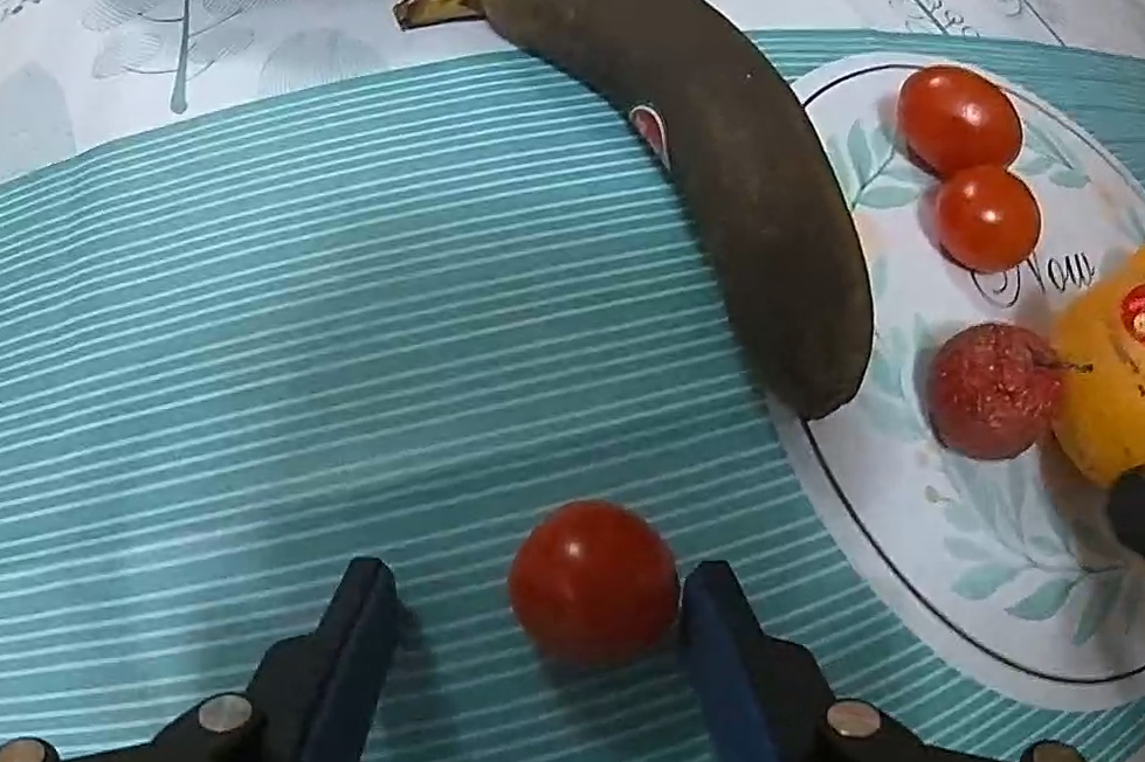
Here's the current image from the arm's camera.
From the red tomato located at [594, 579] to the rough red fruit located at [998, 379] it is nine centimetres.
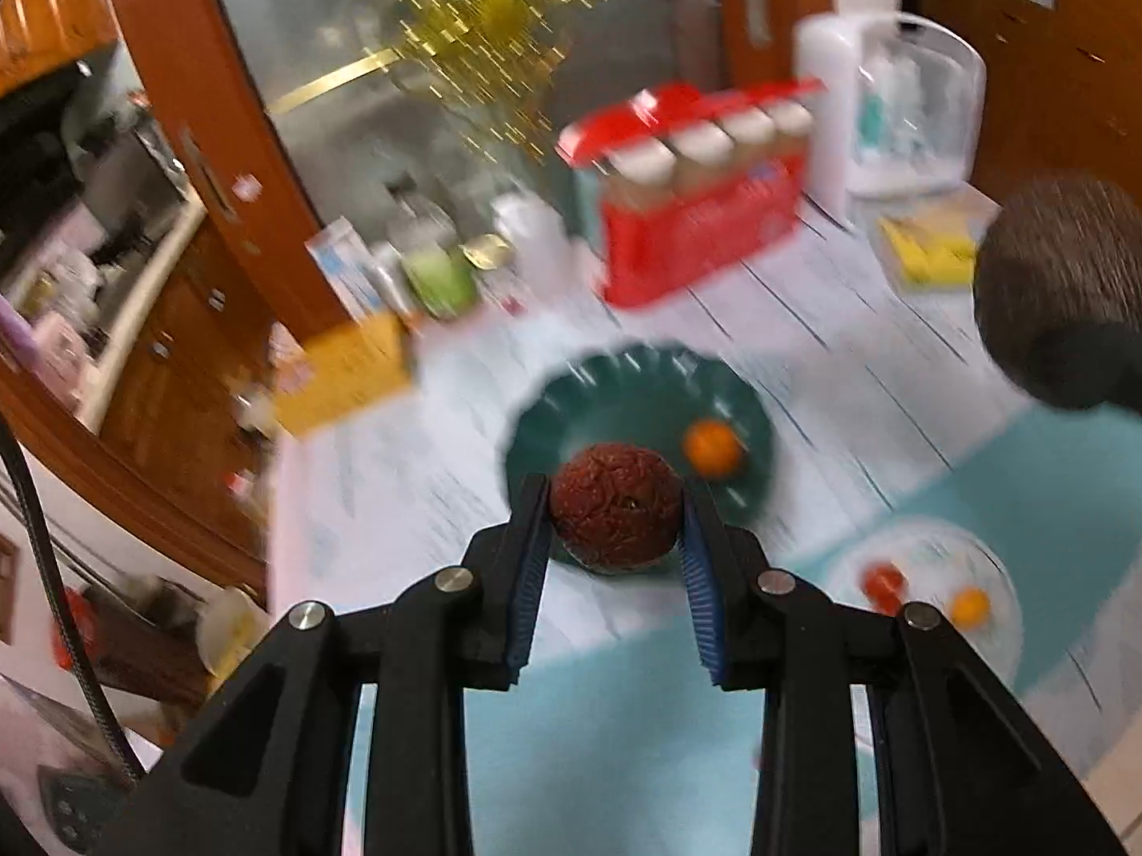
From the green plate located at [642, 394] to the wrinkled red fruit located at [615, 495] it is thirty-eight centimetres.
